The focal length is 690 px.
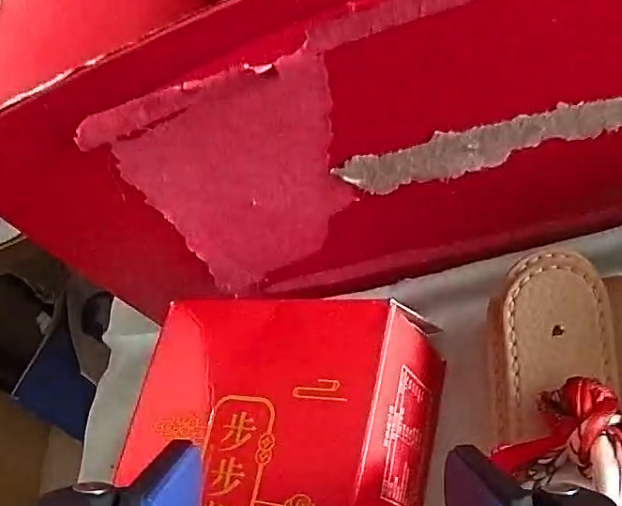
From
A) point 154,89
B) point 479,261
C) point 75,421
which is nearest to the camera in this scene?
point 154,89

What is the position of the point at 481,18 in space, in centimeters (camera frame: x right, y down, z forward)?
(3.3, -4.6, 12.7)

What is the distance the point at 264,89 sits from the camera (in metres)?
0.149

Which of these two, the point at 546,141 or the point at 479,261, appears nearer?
the point at 546,141

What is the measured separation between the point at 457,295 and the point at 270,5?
4.25 inches

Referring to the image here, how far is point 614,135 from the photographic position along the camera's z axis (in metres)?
0.153

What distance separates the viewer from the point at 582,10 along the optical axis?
4.85 inches

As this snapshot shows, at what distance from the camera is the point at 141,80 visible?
0.485ft

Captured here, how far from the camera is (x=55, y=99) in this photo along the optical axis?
15.4cm

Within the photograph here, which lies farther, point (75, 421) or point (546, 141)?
point (75, 421)

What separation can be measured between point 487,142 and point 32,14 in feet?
0.558

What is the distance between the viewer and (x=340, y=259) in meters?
0.208

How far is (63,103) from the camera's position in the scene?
0.154 m

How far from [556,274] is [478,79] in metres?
0.049

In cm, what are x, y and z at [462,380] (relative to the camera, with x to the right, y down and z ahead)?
(4.3, 3.6, 19.1)

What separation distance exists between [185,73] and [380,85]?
1.65 inches

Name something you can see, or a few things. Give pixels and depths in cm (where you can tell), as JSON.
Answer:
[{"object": "red ribbon", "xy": [575, 389]}, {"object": "big open red carton", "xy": [509, 69], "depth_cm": 13.9}]

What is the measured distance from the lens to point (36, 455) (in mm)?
1251
